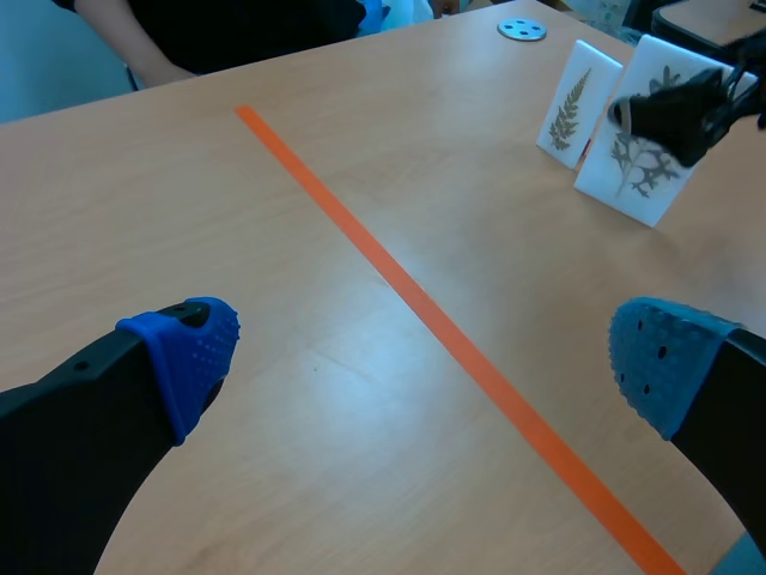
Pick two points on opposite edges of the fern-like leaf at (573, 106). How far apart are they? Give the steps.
True size ≈ 8.3 cm
Edge pixels: (555, 146), (591, 68)
Apparent size = sqrt((591 - 555)^2 + (146 - 68)^2) = 86 px
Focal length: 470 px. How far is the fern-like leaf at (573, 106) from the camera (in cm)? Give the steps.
Depth = focal length * true size / apparent size = 470 * 8.3 / 86 = 45.4 cm
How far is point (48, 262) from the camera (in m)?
0.383
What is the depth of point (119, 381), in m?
0.078
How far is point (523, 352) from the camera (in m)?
0.358
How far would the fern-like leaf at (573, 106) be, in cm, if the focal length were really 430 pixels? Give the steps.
Depth = focal length * true size / apparent size = 430 * 8.3 / 86 = 41.5 cm
